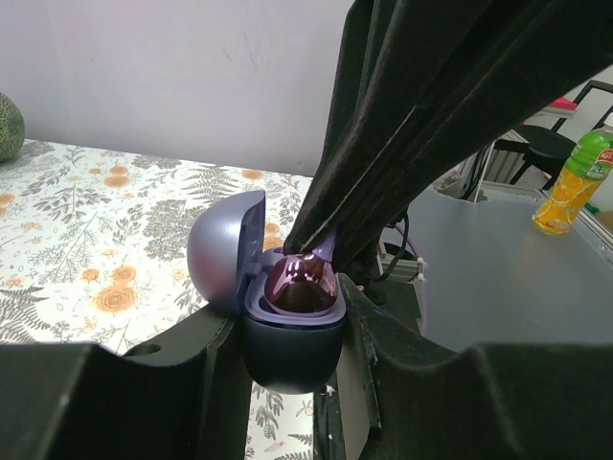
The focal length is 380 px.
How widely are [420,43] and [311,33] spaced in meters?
0.652

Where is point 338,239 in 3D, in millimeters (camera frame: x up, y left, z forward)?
(-1, -10, 95)

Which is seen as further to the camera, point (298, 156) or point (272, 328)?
point (298, 156)

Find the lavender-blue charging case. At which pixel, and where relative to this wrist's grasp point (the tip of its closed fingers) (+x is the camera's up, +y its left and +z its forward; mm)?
[288,346], offset (-9, 1, -60)

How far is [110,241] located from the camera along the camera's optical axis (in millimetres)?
517

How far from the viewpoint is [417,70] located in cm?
6.8

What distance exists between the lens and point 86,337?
1.280 ft

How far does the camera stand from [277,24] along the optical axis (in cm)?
63.2

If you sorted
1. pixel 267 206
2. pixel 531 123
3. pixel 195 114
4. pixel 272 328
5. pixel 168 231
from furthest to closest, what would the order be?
pixel 531 123 > pixel 195 114 > pixel 267 206 > pixel 168 231 > pixel 272 328

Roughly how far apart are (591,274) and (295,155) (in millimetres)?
562

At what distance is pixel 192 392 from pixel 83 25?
786 millimetres

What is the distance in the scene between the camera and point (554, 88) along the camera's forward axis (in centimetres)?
6.4

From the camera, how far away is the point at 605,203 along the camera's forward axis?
2168mm

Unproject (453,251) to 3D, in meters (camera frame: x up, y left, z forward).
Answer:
(-0.030, -0.253, 0.613)

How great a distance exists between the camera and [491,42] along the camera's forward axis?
6.3 centimetres

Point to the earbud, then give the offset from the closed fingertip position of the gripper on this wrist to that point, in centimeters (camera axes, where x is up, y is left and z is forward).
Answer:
[328, 249], offset (1.4, -0.9, -5.4)

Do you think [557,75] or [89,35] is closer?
[557,75]

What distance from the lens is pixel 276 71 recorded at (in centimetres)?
67.6

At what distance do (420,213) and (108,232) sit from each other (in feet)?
1.723
